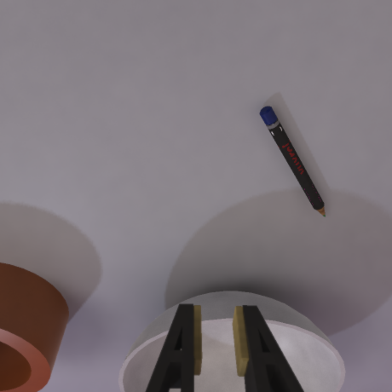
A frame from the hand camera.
Query: For this image, determine the depth of the bowl @ x=219, y=361. Report lengths in inches. Round it. Don't use digits.
Result: thirteen inches
Query: camera to the pen @ x=291, y=158 distance pls
Report lengths in inches. Round it. Don't use digits.
Result: eight inches
Query: Which of these two is further from the camera: the spot at x=182, y=278, the spot at x=223, y=376?
Result: the spot at x=223, y=376
Query: The spot at x=341, y=196 — depth in inches? Round it. Don't use digits.
Result: nine inches
Query: Identify whichever of the spot at x=82, y=342 and the spot at x=135, y=202 lies farther from the camera.
Result: the spot at x=82, y=342
